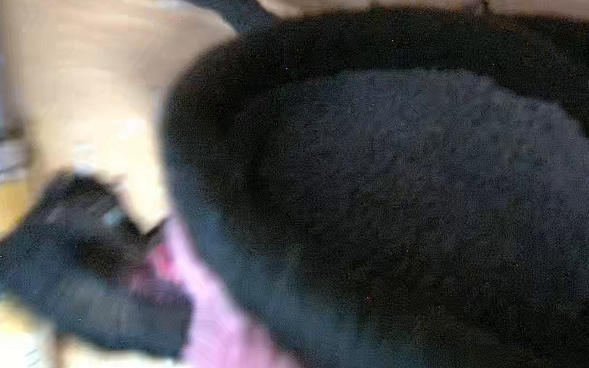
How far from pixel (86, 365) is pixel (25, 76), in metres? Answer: 0.121 m.
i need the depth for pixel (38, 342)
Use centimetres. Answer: 18.1 cm.
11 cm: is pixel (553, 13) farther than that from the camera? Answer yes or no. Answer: No.
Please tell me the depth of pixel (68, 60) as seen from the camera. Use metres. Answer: 0.133 m.
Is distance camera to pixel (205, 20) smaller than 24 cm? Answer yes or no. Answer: Yes.
